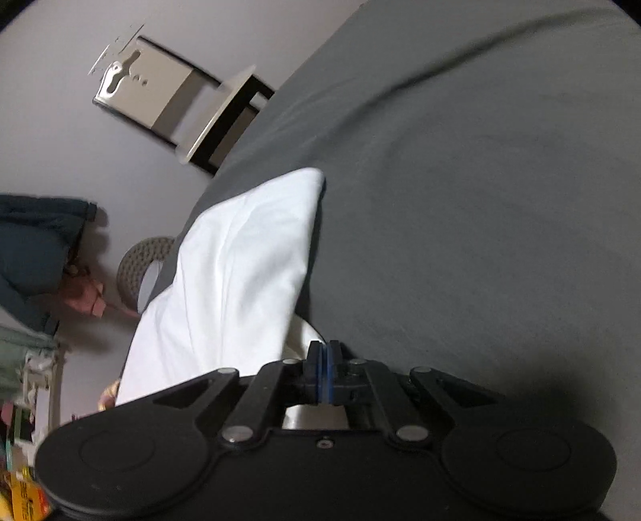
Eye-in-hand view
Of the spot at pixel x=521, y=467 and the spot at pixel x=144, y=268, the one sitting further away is the spot at pixel x=144, y=268.
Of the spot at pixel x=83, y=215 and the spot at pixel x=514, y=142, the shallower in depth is the spot at pixel x=514, y=142.
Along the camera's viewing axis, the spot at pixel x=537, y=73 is 11.9 cm out.
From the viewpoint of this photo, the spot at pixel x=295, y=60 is 129.2 cm away.
